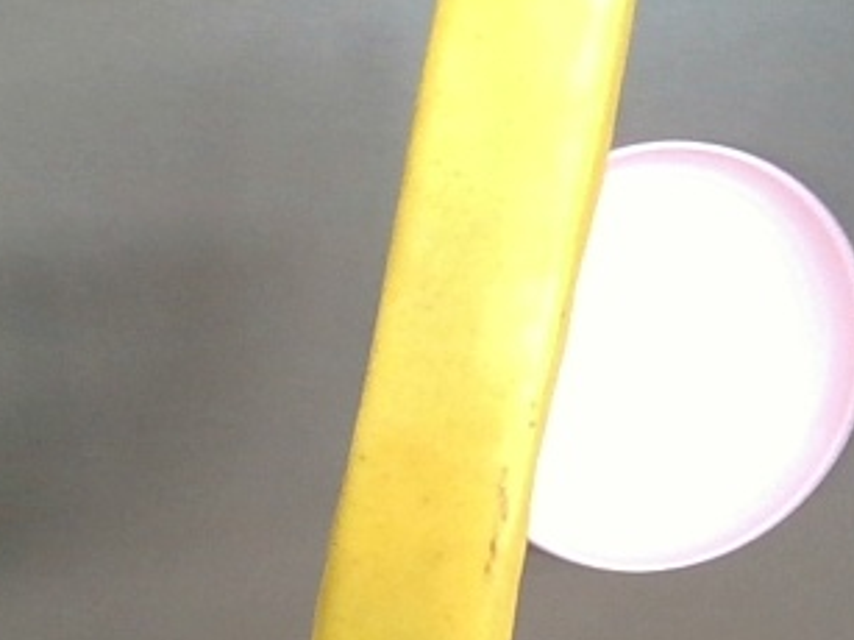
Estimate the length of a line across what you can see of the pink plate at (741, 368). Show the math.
Actual size ≈ 19.2 cm
Edges: (672, 568), (757, 159)
Size in the image = √((757 − 672)² + (568 − 159)²) = 418 px
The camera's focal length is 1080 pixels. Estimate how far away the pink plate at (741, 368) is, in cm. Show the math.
Depth = focal length × actual size / size in the image = 1080 × 19.2 / 418 = 49.6 cm
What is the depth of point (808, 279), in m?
0.48
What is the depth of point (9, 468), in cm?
47.7
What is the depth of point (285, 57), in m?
0.44
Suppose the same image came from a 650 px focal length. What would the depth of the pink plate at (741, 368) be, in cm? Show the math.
Depth = focal length × actual size / size in the image = 650 × 19.2 / 418 = 29.9 cm
